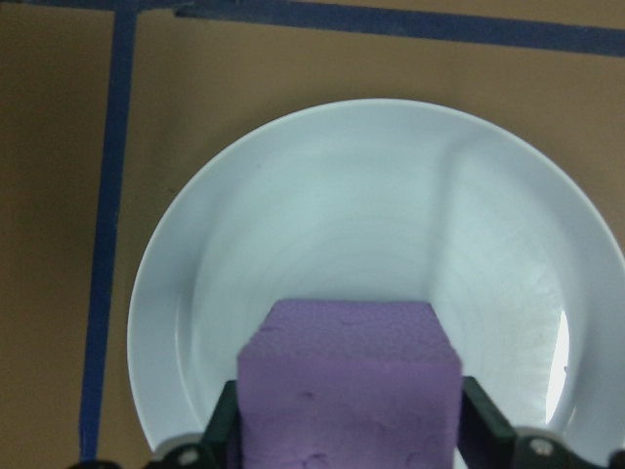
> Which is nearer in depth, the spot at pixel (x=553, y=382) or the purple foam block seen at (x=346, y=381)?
The purple foam block seen at (x=346, y=381)
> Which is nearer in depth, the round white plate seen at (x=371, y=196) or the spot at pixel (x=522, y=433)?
The spot at pixel (x=522, y=433)
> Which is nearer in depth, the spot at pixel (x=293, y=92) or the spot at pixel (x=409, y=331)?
The spot at pixel (x=409, y=331)
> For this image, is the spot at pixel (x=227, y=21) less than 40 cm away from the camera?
Yes
